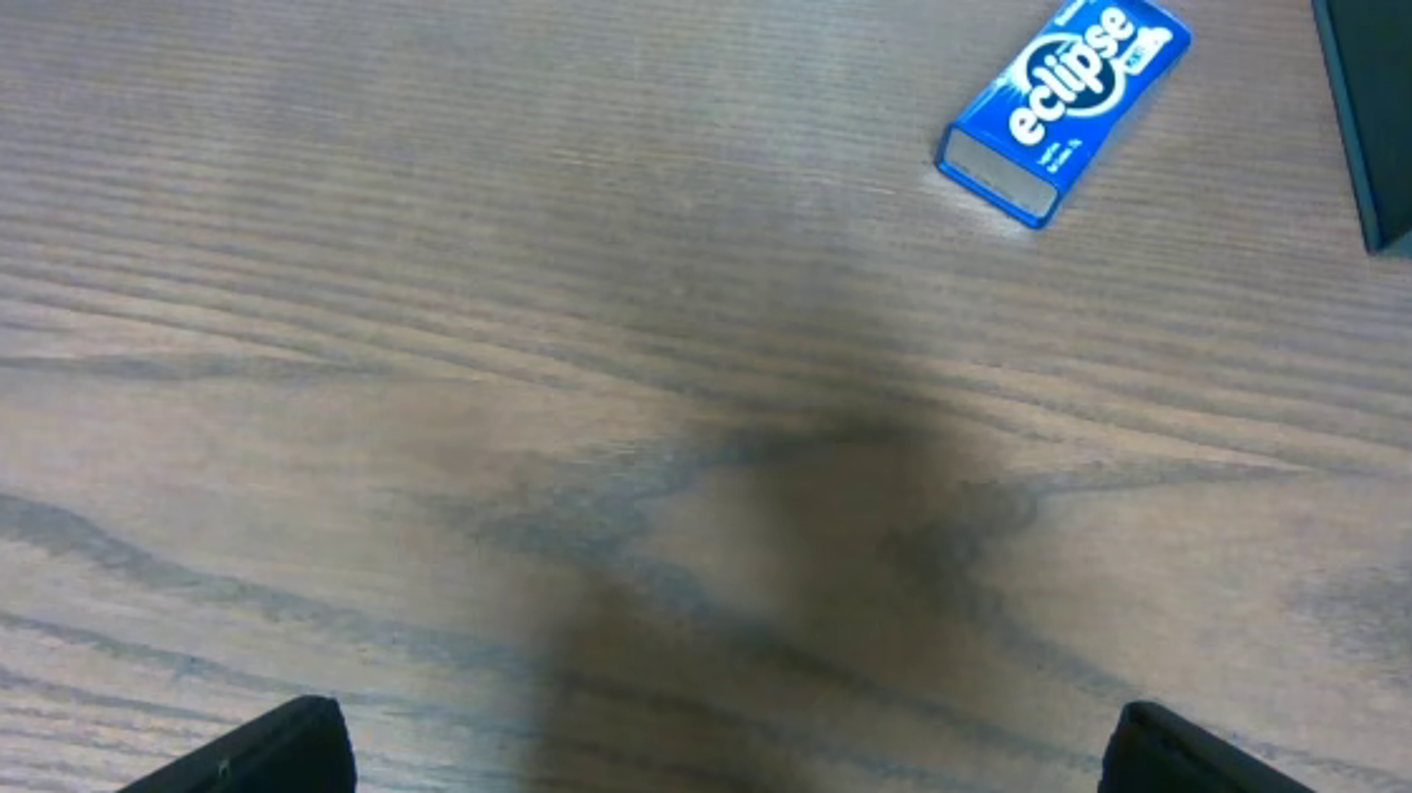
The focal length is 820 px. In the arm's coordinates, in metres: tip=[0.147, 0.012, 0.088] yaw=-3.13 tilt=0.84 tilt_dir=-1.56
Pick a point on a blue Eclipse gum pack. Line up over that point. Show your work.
Blue Eclipse gum pack: pixel (1020, 147)
Going straight down, the gripper lands at: (715, 763)
Offset right in the picture ≈ 0.084 m
Offset up in the picture ≈ 0.160 m
Picture right, in the arm's axes = (cos(yaw), sin(yaw)) = (cos(-3.13), sin(-3.13)) = (-1.000, -0.012)
Picture up, in the arm's axes = (-sin(yaw), cos(yaw)) = (0.012, -1.000)
Move = offset right · picture right + offset up · picture up = 0.084 · (-1.000, -0.012) + 0.160 · (0.012, -1.000) = (-0.082, -0.161) m
Target = tip + move = (0.147, 0.012) + (-0.082, -0.161) = (0.065, -0.149) m
Length of the move = √((-0.082)² + (-0.161)²) = 0.181 m
Lined up before the move (within 0.02 m)? 0.181 ≥ 0.02, so no
